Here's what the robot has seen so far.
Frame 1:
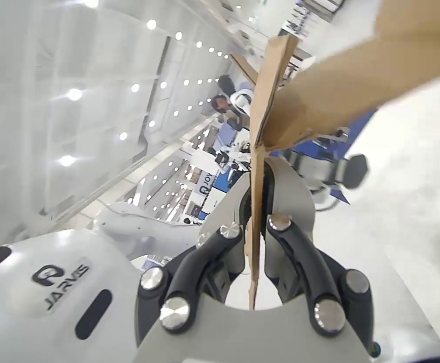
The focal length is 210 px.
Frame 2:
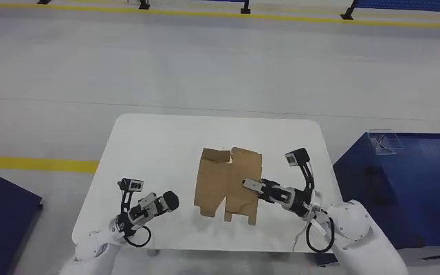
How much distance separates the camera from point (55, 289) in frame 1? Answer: about 27.6 cm
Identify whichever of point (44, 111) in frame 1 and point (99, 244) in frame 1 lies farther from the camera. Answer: point (44, 111) in frame 1
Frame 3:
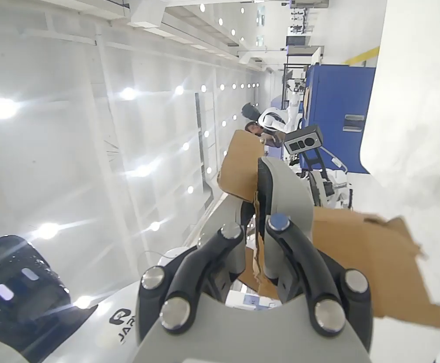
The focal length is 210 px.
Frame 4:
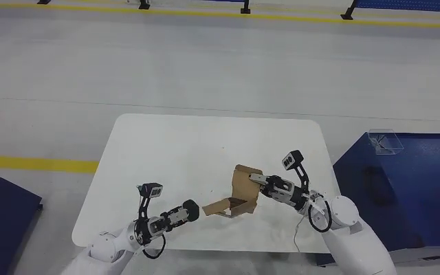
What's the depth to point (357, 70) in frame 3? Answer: about 104.4 cm
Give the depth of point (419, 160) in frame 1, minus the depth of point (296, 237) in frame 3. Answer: 29.3 cm
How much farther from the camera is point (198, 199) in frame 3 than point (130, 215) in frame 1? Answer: 555.2 cm
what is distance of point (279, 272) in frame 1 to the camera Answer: about 8.7 cm
